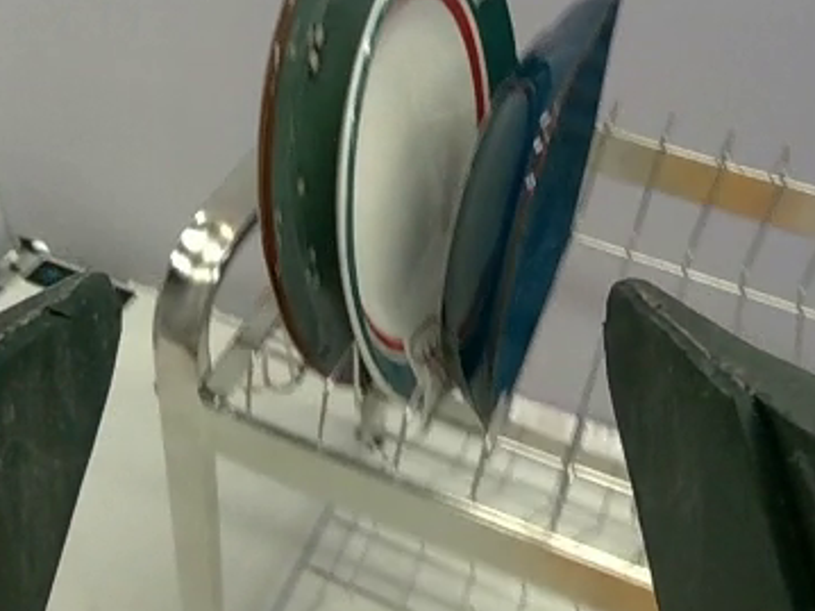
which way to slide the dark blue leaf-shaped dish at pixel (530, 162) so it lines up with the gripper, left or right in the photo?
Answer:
Left.
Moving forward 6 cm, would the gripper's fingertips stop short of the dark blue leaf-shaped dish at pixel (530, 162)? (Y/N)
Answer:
Y.
